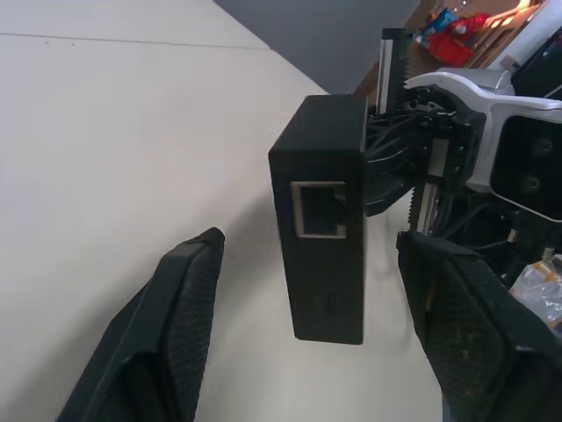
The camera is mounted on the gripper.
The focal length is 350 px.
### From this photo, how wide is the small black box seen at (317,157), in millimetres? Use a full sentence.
In reality, the small black box seen at (317,157) is 21 millimeters wide.

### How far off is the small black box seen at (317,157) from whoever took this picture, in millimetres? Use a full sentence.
In camera coordinates, the small black box seen at (317,157) has a depth of 81 millimeters.

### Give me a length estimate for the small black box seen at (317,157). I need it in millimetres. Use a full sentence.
The object referred to as the small black box seen at (317,157) is roughly 79 millimeters long.

